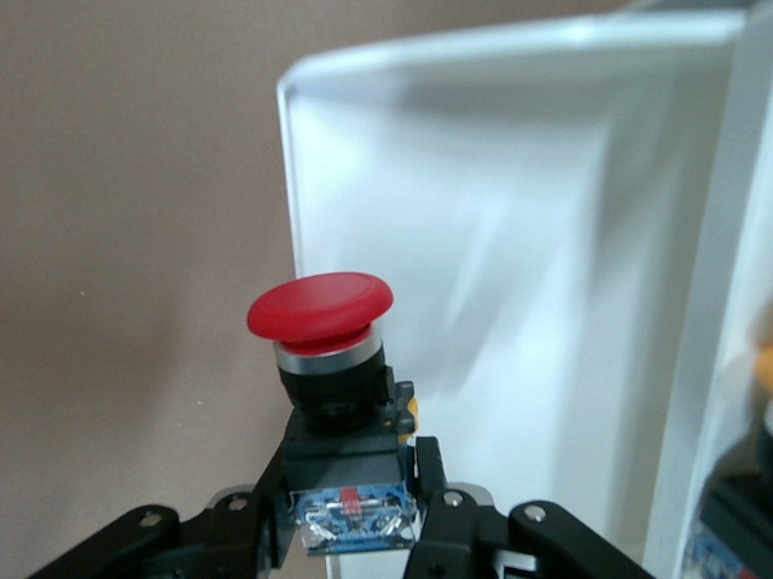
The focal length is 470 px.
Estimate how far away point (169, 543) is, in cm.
10.5
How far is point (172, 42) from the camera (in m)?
0.270
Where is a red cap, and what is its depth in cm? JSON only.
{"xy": [318, 314], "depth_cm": 11.9}
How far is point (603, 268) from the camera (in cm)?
20.3
